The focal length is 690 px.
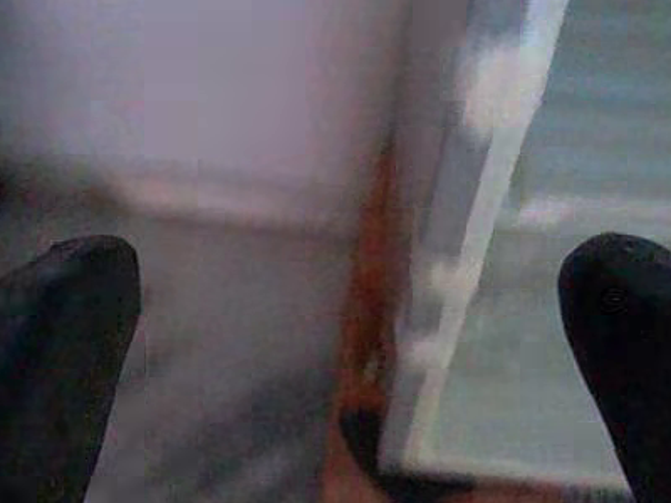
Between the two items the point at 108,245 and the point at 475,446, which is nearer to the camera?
the point at 108,245

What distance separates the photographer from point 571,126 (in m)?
0.407

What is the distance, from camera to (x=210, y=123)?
0.826 meters

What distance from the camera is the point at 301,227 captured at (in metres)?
0.929

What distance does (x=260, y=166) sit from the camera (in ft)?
2.875

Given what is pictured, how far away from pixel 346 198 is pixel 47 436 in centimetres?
84.0

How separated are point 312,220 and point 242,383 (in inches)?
9.43

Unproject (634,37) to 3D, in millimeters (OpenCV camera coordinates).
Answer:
(196, -140, 449)

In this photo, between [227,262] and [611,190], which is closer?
[611,190]

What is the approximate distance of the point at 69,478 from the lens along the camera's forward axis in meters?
0.075

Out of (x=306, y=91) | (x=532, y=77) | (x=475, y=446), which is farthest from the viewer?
(x=306, y=91)

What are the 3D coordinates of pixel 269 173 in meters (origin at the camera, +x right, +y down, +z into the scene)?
(-0.087, -0.101, 0.882)

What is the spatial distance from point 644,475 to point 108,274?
0.228ft

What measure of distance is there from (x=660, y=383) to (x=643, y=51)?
1.402ft

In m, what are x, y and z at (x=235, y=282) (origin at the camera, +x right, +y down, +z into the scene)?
(-0.130, 0.041, 0.885)

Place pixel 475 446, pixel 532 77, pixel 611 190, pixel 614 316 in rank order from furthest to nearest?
1. pixel 475 446
2. pixel 611 190
3. pixel 532 77
4. pixel 614 316

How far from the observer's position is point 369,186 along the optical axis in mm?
875

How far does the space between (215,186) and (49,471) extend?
2.835 ft

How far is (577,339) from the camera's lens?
98mm

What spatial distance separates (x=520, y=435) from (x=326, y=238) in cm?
43.5

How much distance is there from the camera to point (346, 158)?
84.4 centimetres

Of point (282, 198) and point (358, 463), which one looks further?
point (282, 198)

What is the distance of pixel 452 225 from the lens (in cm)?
29.9
